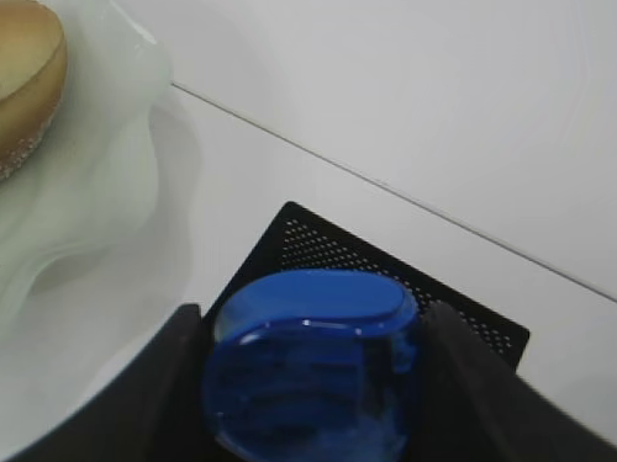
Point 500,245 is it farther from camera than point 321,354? yes
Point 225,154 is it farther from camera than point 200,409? yes
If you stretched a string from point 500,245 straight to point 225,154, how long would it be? approx. 5.7 inches
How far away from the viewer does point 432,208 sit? approx. 11.8 inches
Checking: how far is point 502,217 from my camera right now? approx. 11.8 inches
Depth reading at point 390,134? approx. 12.6 inches
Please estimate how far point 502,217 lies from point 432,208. approx. 1.4 inches
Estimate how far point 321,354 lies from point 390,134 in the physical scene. approx. 9.2 inches
